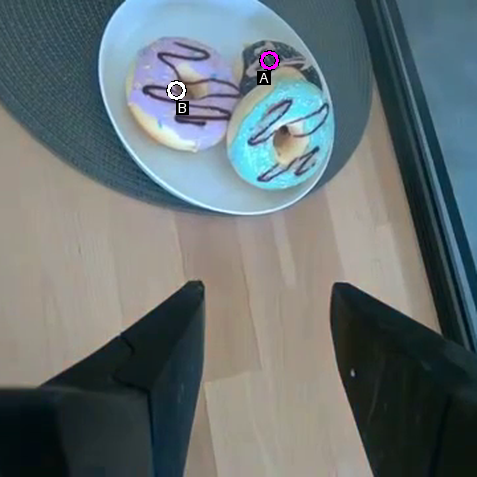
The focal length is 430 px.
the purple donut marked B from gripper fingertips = 231 mm
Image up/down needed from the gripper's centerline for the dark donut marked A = up
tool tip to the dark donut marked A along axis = 276 mm
